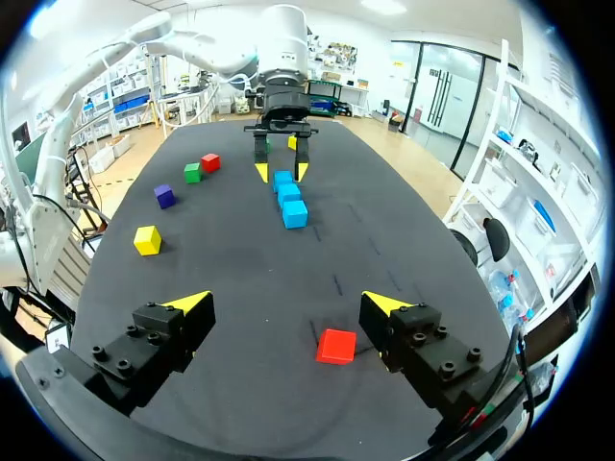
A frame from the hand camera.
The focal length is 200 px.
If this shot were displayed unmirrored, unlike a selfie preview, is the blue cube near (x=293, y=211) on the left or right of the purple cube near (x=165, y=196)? right
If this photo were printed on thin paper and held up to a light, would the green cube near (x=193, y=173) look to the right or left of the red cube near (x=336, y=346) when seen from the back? right
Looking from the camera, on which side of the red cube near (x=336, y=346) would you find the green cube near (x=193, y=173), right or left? left
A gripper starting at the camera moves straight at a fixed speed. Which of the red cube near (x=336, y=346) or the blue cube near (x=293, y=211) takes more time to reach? the blue cube
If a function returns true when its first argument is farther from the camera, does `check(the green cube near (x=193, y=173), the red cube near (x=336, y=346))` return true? yes
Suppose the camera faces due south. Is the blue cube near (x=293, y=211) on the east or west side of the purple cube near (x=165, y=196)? west
